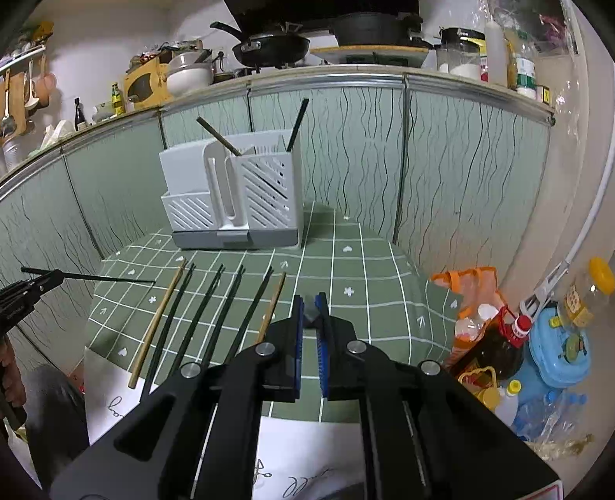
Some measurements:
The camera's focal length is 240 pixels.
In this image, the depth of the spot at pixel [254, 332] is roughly 27 centimeters.
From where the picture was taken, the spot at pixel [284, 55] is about 69 centimeters away.
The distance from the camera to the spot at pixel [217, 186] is 35 centimeters.
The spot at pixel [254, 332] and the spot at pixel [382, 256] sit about 23 centimeters from each other.
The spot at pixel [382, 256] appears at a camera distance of 37 centimeters.
